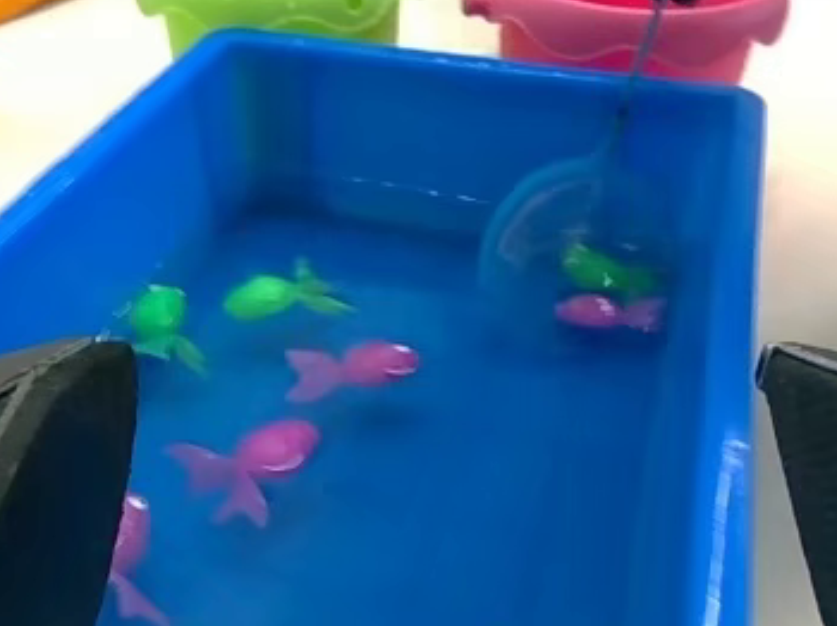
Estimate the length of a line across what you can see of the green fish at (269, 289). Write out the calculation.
Actual span: about 3.5 cm
Endpoints: (231, 293), (329, 284)
Span in the image = sqrt((329 - 231)^2 + (293 - 284)^2) = 98 px
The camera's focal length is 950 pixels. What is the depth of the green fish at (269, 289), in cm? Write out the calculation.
Depth = focal length * actual span / span in the image = 950 * 3.5 / 98 = 33.9 cm
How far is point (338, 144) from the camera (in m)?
0.35
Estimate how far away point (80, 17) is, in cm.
57.5
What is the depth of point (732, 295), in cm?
22.5
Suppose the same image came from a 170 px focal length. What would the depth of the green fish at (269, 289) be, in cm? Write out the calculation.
Depth = focal length * actual span / span in the image = 170 * 3.5 / 98 = 6.1 cm
